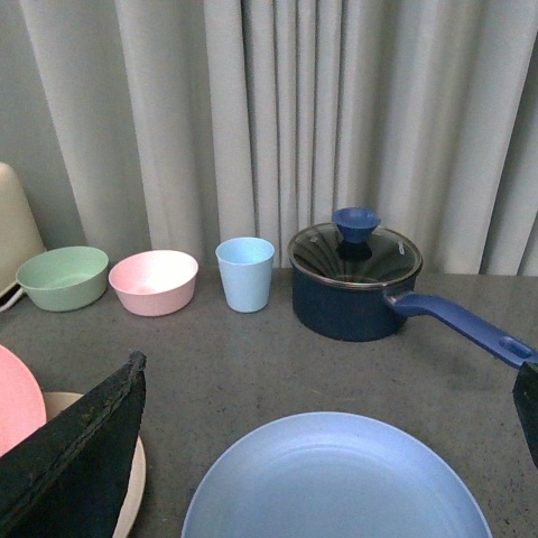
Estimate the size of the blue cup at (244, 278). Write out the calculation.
Actual size ~ 10.9 cm
Opposite edges: (244, 238), (244, 312)
Size in the image = 312 - 238 = 74 px
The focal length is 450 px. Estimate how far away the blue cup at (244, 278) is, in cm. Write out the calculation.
Distance = focal length * actual size / size in the image = 450 * 10.9 / 74 = 66.3 cm
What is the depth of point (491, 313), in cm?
62.0
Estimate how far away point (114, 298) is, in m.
0.642
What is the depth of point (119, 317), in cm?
59.9
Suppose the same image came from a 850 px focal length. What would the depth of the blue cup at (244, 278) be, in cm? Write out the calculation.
Distance = focal length * actual size / size in the image = 850 * 10.9 / 74 = 125.2 cm
